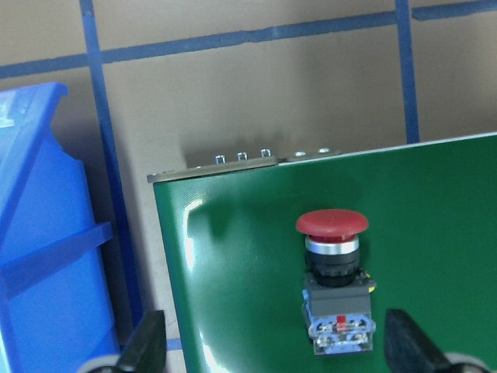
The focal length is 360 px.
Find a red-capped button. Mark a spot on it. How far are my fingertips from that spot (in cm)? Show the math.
Where the fingertips would meet: at (278, 317), depth ≈ 16.0 cm
Red-capped button: at (331, 224), depth ≈ 21.0 cm
Forward = object depth − fingertip depth = 21.0 − 16.0 = 5.0 cm
Right of the fingertips ≈ 3.5 cm
Down from the fingertips ≈ -3.6 cm
Distance = √(forward² + right² + down²) = √(5.0² + 3.5² + (-3.6)²) = 7.1 cm
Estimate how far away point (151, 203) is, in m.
0.292
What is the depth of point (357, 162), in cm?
21.9
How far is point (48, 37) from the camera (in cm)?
28.0
